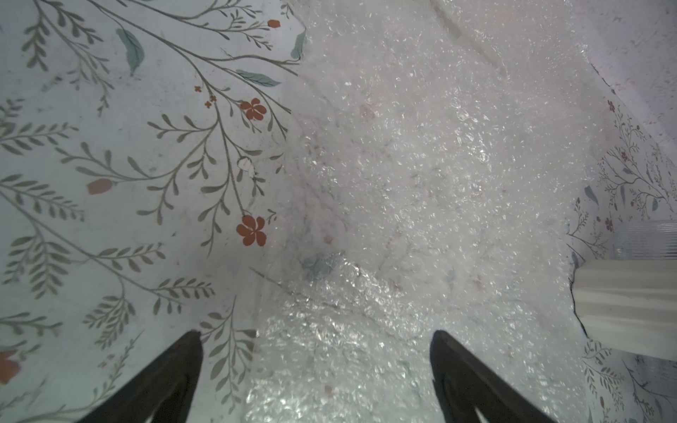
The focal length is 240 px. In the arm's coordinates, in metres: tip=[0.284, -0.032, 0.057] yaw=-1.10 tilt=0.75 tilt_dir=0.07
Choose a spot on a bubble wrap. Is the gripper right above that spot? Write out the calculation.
Bubble wrap: at (366, 348)
Going straight down, the gripper lands at: (296, 317)
Gap right in the picture ≈ 0.046 m
Gap up in the picture ≈ -0.020 m
Picture right, in the arm's axes = (cos(yaw), sin(yaw)) = (cos(-1.10), sin(-1.10)) = (0.454, -0.891)
Picture up, in the arm's axes = (-sin(yaw), cos(yaw)) = (0.891, 0.454)
Move = gap right × picture right + gap up × picture up = 0.046 × (0.454, -0.891) + (-0.020) × (0.891, 0.454) = (0.003, -0.050) m
New position = tip + move = (0.284, -0.032) + (0.003, -0.050) = (0.287, -0.082) m
Distance to move = √(0.003² + (-0.050)²) = 0.050 m
Lined up (within 0.02 m)? 0.050 ≥ 0.02, so no
